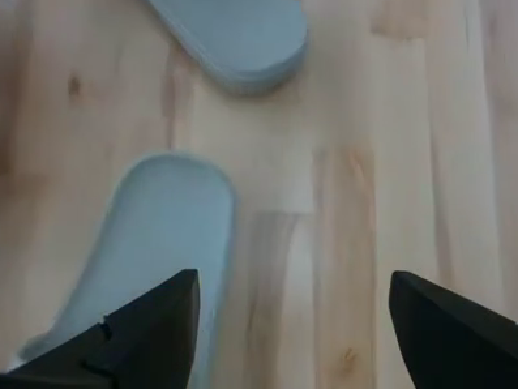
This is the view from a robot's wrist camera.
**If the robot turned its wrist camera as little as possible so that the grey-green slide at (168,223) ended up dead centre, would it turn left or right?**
left

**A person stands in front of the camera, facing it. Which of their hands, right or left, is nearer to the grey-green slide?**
right

